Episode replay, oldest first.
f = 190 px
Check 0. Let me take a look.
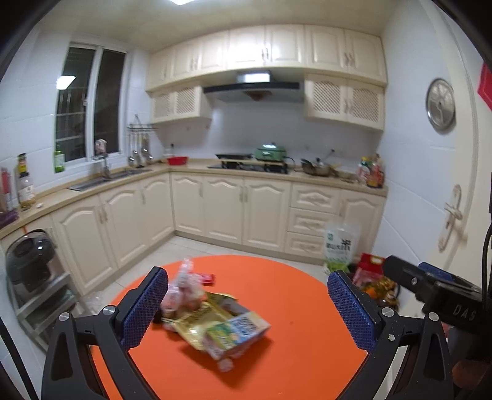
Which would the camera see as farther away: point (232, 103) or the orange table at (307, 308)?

Point (232, 103)

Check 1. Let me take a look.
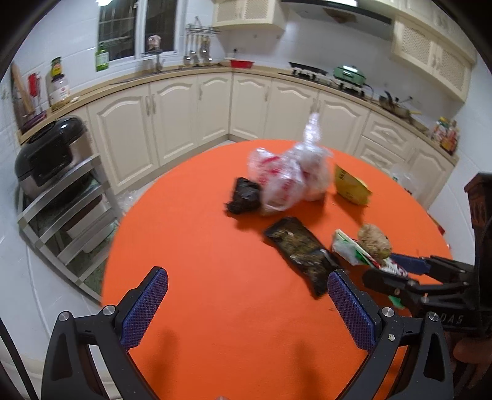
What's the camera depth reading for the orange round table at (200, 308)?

0.15 m

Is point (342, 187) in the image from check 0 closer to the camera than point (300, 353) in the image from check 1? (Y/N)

N

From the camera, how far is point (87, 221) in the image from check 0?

1.08 m

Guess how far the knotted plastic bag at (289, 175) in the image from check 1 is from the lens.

0.21 m

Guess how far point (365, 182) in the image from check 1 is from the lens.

0.33 m

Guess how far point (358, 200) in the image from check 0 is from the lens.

1.54 m

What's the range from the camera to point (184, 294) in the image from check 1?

0.16 m

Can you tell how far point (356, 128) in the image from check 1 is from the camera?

1.25 m

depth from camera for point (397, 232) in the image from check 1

0.25 m

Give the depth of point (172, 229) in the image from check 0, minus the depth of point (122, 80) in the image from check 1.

1.02 m

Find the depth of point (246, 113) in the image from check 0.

2.13 m

